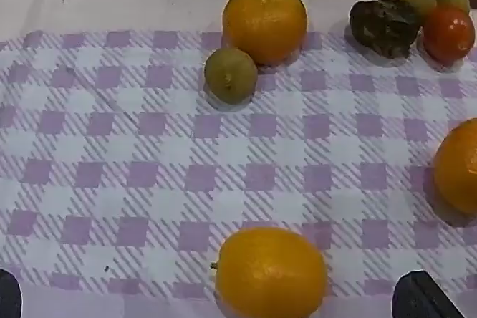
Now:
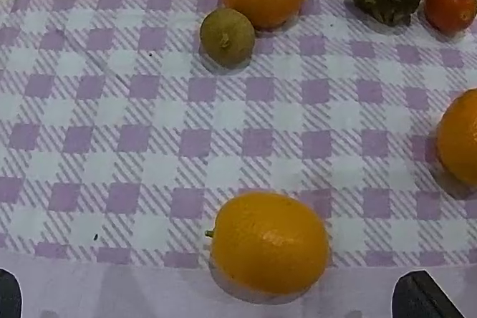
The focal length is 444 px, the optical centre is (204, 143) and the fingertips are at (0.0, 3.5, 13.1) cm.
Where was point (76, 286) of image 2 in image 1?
[89, 315]
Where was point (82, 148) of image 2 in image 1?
[92, 183]
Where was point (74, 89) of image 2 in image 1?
[84, 126]
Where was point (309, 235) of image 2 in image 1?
[309, 267]
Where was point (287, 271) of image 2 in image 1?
[288, 300]
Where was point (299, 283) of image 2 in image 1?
[299, 312]
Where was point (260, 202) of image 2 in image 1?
[261, 235]
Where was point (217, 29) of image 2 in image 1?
[221, 68]
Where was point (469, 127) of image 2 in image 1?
[464, 159]
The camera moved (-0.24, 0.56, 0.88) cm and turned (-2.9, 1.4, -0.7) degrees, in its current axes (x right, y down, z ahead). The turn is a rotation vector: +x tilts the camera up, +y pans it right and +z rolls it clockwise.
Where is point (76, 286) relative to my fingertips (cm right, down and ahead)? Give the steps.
Match in image 1: (89, 315)
Lens distortion: too large to triangulate
Estimated depth: about 15.7 cm
Right of the camera: about -4.8 cm
Down from the camera: about 5.4 cm
Offset = (right, down, depth) - fingertips = (-4.8, 5.4, 15.7) - (0.0, 3.5, 13.1) = (-4.8, 1.9, 2.6) cm
Between the fingers? no
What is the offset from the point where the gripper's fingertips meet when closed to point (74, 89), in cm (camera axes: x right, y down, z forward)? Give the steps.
Match in image 1: (84, 126)
Lens distortion: too large to triangulate
Estimated depth: about 19.6 cm
Right of the camera: about -6.0 cm
Down from the camera: about -2.5 cm
Offset = (right, down, depth) - fingertips = (-6.0, -2.5, 19.6) - (0.0, 3.5, 13.1) = (-6.0, -6.0, 6.5) cm
Between the fingers? no
